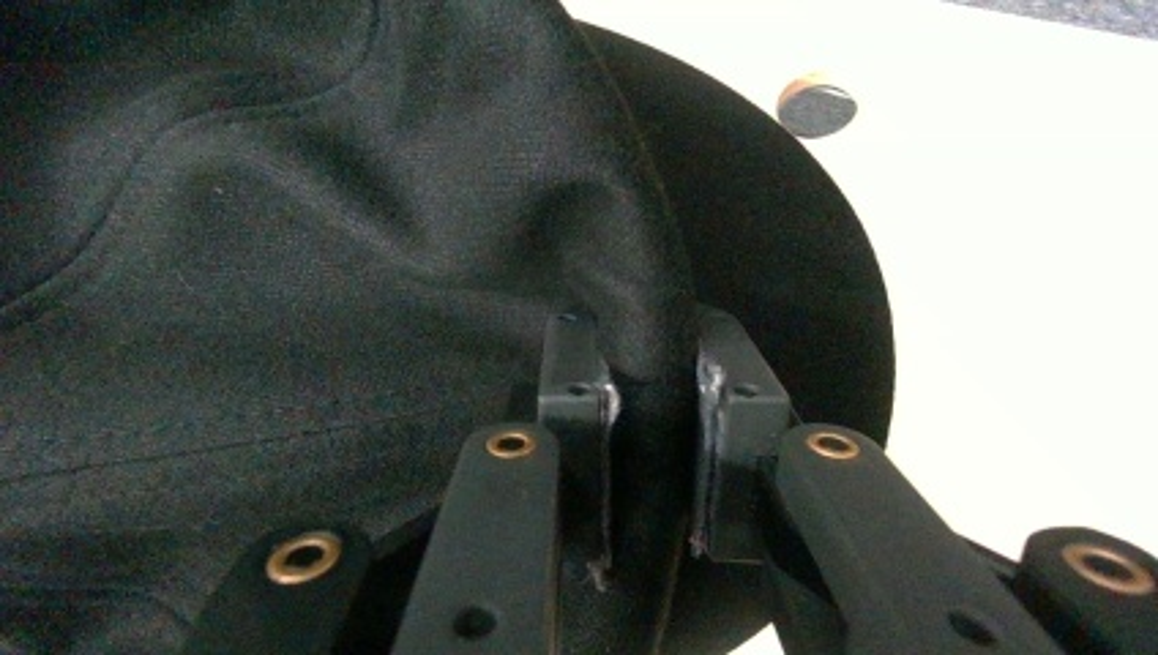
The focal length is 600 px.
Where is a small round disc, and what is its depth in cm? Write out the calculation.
Location: (817, 105)
Endpoints: (789, 83), (838, 132)
Size in the image = √((838 - 789)² + (132 - 83)²) = 69 px
True size ≈ 4.5 cm
Distance from the camera = focal length · true size / size in the image = 600 · 4.5 / 69 = 39.1 cm
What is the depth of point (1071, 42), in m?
0.330
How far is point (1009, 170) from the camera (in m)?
0.323
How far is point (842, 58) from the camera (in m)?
0.371
